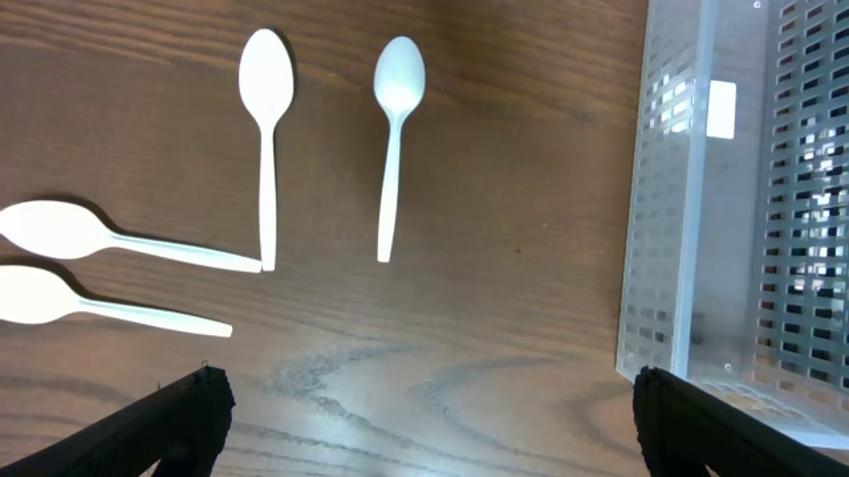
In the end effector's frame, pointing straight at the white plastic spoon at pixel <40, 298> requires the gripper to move down.
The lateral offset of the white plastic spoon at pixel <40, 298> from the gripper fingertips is 10 in to the left.
